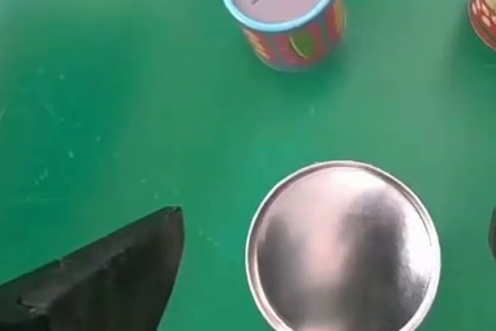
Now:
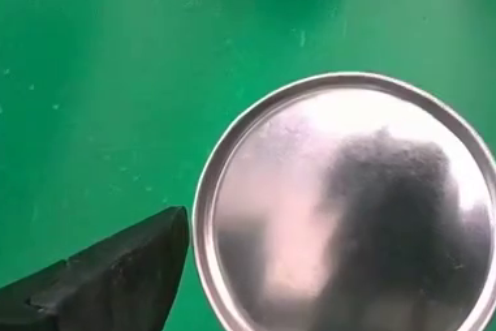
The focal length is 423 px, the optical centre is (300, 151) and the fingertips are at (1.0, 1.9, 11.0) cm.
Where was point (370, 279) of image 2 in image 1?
[355, 291]
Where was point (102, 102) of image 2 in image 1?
[152, 150]
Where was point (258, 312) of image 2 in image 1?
[282, 305]
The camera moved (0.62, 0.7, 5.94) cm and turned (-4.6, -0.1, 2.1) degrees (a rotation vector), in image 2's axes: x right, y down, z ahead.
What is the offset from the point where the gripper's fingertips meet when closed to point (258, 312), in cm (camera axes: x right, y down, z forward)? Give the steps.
In image 1: (282, 305)
Lens distortion: small
With the camera's turn undone = (282, 305) rotated by (4.6, 0.1, -2.1) degrees = (288, 268)
Parallax in y = 268 − 312 = -44 px
Pixels from centre = 268 − 151 = 117 px
Depth = (focal length × move down − pixels from centre × move ahead) ÷ parallax = (423 × 0.7 − 117 × 5.94) ÷ (-44) = (296.1 − 694.98) ÷ (-44) = -398.88 ÷ (-44) = 9.1 cm
Right of the camera = (x − centre x) × depth ÷ focal length = (258 − 300) × 9.1 ÷ 423 = -0.9 cm
Down from the camera = (y − centre y) × depth ÷ focal length = (312 − 151) × 9.1 ÷ 423 = 3.5 cm
Offset = (right, down, depth) − fingertips = (-0.9, 3.5, 9.1) − (1.0, 1.9, 11.0) = (-1.9, 1.6, -1.9) cm
Between the fingers? yes
